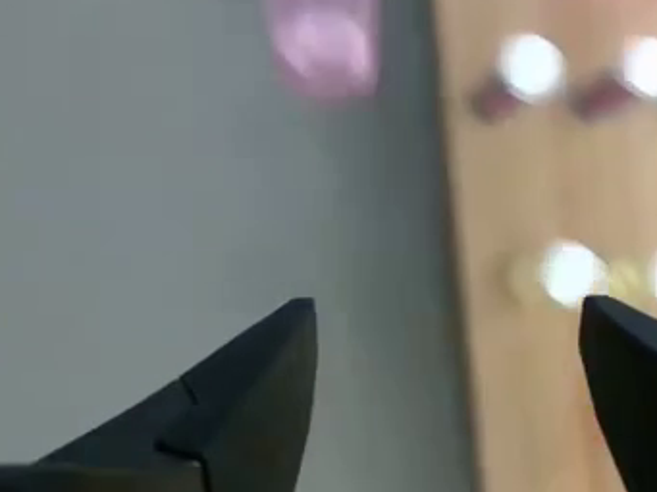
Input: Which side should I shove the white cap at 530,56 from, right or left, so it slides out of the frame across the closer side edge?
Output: left
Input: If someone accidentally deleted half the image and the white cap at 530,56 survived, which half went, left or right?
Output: left
